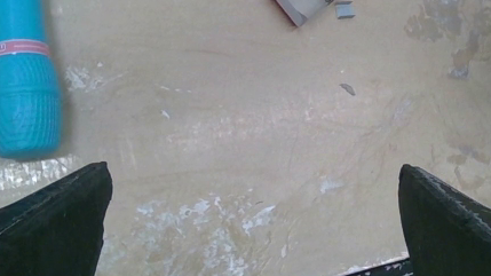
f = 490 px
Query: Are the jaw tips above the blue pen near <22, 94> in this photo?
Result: no
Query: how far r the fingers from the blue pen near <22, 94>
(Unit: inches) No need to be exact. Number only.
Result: 8
